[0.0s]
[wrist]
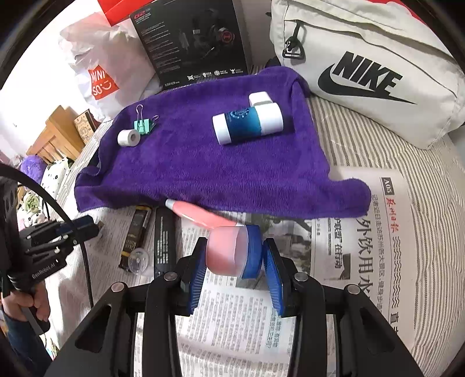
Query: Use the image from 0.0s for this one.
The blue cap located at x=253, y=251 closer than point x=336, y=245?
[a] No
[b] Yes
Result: [b] Yes
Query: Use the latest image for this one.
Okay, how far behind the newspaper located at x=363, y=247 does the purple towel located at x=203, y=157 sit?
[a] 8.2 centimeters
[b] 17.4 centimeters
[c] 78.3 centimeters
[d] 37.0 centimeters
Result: [a] 8.2 centimeters
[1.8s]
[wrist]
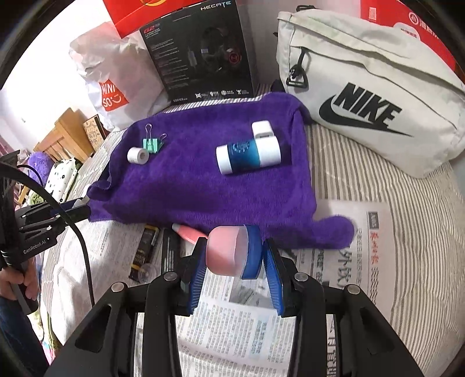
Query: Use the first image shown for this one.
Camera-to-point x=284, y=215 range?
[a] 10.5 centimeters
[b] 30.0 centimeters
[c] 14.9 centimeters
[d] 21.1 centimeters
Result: [c] 14.9 centimeters
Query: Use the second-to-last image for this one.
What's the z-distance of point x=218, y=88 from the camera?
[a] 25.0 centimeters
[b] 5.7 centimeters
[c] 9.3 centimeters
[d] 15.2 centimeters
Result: [a] 25.0 centimeters
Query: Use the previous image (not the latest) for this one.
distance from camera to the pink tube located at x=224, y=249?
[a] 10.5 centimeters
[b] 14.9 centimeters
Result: [a] 10.5 centimeters
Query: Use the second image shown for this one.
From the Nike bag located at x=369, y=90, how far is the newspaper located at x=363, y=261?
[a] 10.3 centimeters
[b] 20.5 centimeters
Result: [b] 20.5 centimeters
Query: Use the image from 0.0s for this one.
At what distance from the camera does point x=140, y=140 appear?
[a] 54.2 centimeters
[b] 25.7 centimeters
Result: [b] 25.7 centimeters
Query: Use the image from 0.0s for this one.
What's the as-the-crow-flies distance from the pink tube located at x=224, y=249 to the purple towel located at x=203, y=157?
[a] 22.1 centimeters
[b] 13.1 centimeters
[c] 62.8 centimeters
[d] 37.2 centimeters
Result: [b] 13.1 centimeters
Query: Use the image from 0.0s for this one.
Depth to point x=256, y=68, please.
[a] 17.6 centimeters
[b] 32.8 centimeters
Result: [b] 32.8 centimeters
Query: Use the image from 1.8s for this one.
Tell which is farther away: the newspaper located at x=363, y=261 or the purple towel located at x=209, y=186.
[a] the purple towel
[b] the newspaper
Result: [a] the purple towel
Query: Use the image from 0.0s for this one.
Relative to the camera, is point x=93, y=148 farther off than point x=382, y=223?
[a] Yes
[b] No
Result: [a] Yes
